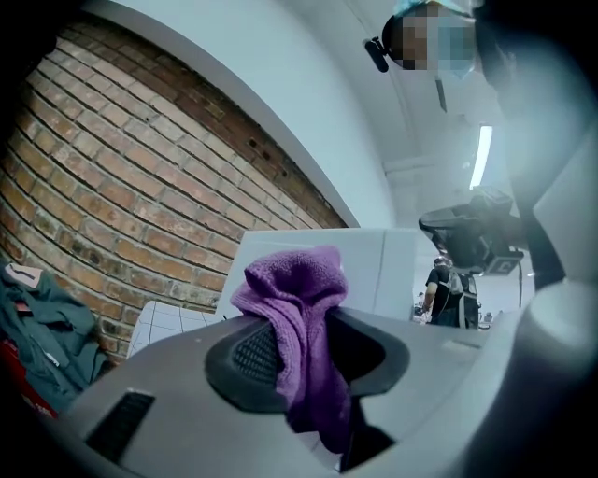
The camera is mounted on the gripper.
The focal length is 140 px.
Need depth of point column 212, row 249 from the camera. Answer in a sentence.

Along the camera's viewing axis, point column 212, row 249 is 0.404 m out.

Camera distance of point column 201, row 349? Answer in a sentence.

Measured from the camera, point column 201, row 349 is 0.045 m away.

From where the camera stands, is point column 258, row 276 or point column 345, row 144 closer? Answer in a sentence.

Between point column 258, row 276 and point column 345, row 144, the one closer to the camera is point column 258, row 276.

Nearer to camera: point column 273, row 220, or point column 386, row 137? Answer in a sentence.

Of the two, point column 273, row 220 and point column 386, row 137, the one nearest the camera is point column 273, row 220.

Camera distance of point column 210, row 344? Answer in a sentence.

From the lens, point column 210, row 344 is about 0.049 m away.

How far is point column 345, row 144 located from point column 212, row 249? Answer in a sentence.

Taking depth into account, point column 345, row 144 and point column 212, row 249 are 0.962 m apart.

